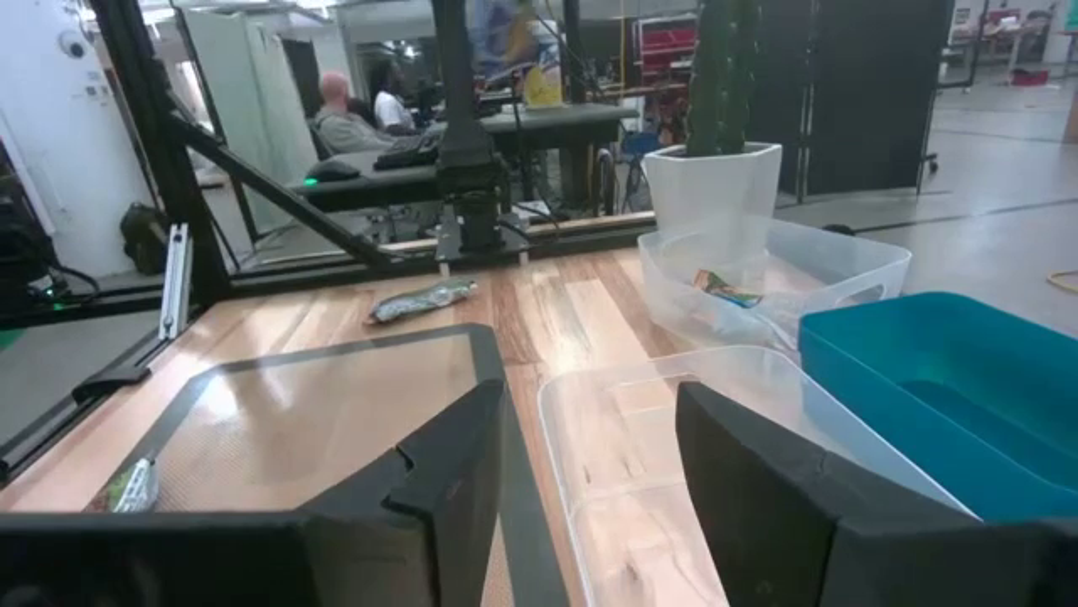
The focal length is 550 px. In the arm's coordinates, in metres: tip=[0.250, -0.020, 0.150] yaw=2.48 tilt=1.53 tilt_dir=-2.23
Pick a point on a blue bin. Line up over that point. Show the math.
Blue bin: at (952, 373)
Going straight down, the gripper lands: below the picture
Gap right in the picture ~ 0.273 m
Gap up in the picture ~ 0.244 m
Picture right, in the arm's axes = (cos(yaw), sin(yaw)) = (cos(2.48), sin(2.48)) = (-0.789, 0.614)
Picture up, in the arm's axes = (-sin(yaw), cos(yaw)) = (-0.614, -0.789)
Move = gap right * picture right + gap up * picture up = 0.273 * (-0.789, 0.614) + 0.244 * (-0.614, -0.789) = (-0.365, -0.025) m
New position = tip + move = (0.250, -0.020) + (-0.365, -0.025) = (-0.115, -0.045) m
Distance to move = sqrt((-0.365)**2 + (-0.025)**2) = 0.366 m
Lined up before the move (within 0.02 m)? 0.366 >= 0.02, so no
